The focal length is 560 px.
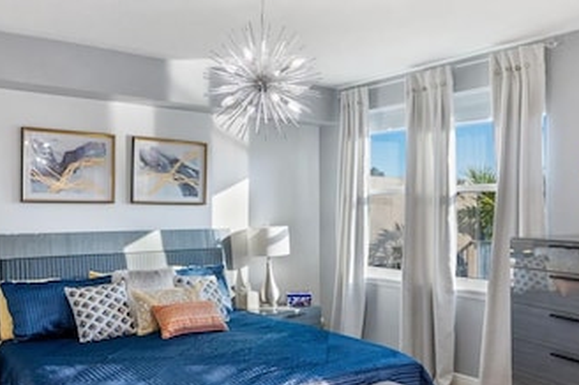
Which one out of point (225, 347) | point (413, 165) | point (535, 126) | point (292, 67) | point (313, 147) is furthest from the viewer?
point (313, 147)

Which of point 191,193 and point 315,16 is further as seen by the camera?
point 191,193

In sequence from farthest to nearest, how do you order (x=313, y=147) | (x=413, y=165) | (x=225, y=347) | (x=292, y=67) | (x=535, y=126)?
(x=313, y=147) → (x=413, y=165) → (x=535, y=126) → (x=225, y=347) → (x=292, y=67)

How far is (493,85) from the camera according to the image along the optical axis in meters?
4.13

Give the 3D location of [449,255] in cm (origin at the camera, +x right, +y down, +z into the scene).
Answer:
(122, 49, 440)

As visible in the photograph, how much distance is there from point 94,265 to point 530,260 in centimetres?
296

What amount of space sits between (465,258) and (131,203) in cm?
267

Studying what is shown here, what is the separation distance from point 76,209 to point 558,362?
3.35 m

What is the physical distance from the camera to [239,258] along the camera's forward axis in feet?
16.3

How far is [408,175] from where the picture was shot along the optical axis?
467 centimetres

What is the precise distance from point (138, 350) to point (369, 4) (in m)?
2.35

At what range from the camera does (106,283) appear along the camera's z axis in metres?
3.81

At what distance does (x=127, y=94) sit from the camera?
4074mm

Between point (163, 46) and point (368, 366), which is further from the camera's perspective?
point (163, 46)

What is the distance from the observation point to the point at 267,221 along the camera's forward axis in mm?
5245

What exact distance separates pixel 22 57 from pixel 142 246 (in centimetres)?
161

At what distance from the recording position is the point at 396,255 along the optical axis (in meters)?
5.13

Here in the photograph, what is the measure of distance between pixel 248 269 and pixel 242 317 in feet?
3.31

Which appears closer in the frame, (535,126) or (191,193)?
(535,126)

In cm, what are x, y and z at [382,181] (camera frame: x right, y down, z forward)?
(83, -10, 520)

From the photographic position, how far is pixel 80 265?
401 cm

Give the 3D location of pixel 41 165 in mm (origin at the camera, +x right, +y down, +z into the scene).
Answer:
(-1779, -193, 3946)

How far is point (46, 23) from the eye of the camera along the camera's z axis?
3433 mm
